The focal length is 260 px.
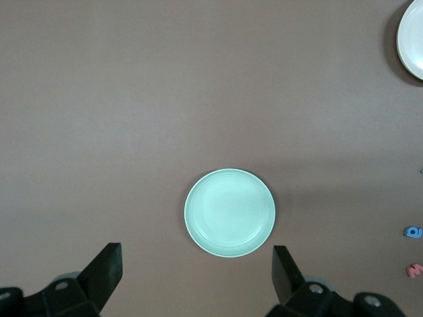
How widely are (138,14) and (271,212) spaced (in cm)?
52.6

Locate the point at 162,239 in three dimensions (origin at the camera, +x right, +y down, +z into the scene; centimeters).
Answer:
(-11.7, 18.1, 59.3)

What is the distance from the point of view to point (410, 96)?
0.57 m

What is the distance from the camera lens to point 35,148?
579 millimetres

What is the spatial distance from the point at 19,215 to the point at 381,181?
840 mm

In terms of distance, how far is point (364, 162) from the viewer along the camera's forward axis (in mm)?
579

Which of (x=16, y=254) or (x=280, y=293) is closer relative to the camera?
(x=280, y=293)

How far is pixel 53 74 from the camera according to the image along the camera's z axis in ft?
1.86

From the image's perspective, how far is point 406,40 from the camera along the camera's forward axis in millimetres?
549

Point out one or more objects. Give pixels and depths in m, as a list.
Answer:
- green plate (229, 212): 0.583 m

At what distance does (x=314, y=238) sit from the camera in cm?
59.1

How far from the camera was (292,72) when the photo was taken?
56.5 cm

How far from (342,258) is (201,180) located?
0.38m

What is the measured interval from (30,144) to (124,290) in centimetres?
40.2

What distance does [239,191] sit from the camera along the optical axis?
58.0 cm

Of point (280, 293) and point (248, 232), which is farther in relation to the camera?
point (248, 232)

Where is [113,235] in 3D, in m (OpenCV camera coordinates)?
(-0.233, 0.173, 0.594)
